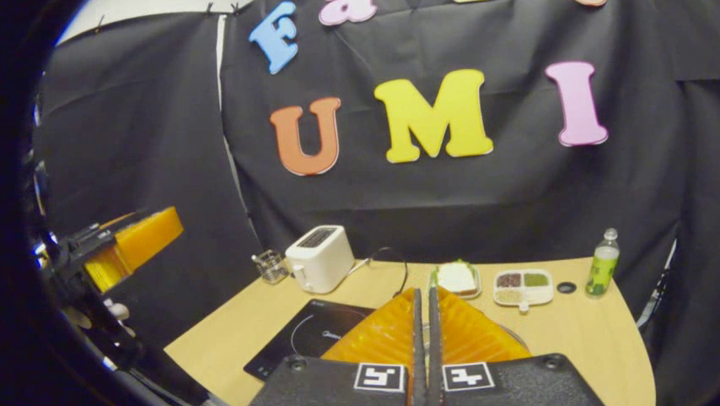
- What's the z-distance of the sandwich located at column 457, row 278 from the camera?
a. 145 cm b. 32 cm c. 68 cm d. 311 cm
- c
- How far is the surface at column 275, row 30 away from the sandwich located at column 457, row 278?
a. 71 cm b. 42 cm c. 122 cm d. 25 cm
- c
- By how much does the camera's distance to the surface at column 338, row 7 exceed its distance to the surface at column 650, row 197?
a. 17 cm b. 26 cm c. 7 cm d. 11 cm
- b
- Estimate how far from the lens the surface at column 275, row 30 is.
a. 86 cm b. 50 cm c. 29 cm
- a
